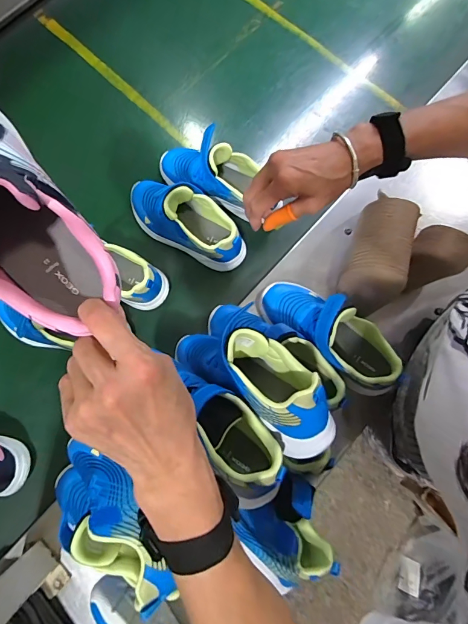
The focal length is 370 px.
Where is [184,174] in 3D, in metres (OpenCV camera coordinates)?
(-0.088, -0.241, 0.621)

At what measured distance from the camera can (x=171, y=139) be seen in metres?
0.68

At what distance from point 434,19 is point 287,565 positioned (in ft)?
3.45

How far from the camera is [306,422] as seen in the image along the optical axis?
1.285ft

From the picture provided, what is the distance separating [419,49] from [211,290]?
683mm

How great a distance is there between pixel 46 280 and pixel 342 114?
2.192 ft

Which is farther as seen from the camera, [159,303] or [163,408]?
[159,303]

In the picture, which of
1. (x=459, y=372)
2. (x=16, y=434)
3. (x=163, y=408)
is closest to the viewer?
(x=163, y=408)

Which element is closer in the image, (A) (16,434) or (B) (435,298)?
(A) (16,434)

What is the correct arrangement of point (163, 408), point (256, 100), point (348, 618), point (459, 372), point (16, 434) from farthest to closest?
1. point (348, 618)
2. point (256, 100)
3. point (16, 434)
4. point (459, 372)
5. point (163, 408)

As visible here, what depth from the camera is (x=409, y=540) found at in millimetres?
1182

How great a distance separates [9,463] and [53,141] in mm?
651

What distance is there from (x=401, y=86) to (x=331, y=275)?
443 millimetres

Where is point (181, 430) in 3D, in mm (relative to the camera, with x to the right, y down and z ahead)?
(-35, 77, 247)

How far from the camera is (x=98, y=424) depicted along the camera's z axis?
222mm

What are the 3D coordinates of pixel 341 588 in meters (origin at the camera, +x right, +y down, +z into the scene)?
(0.309, 0.802, 1.166)

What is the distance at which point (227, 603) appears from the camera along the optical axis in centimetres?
24.6

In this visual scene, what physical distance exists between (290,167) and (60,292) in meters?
0.24

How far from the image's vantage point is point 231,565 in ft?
0.83

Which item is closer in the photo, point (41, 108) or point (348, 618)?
point (41, 108)

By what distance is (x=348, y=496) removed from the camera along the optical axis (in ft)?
4.04

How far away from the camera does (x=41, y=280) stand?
268mm

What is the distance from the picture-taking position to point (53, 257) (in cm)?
27.3
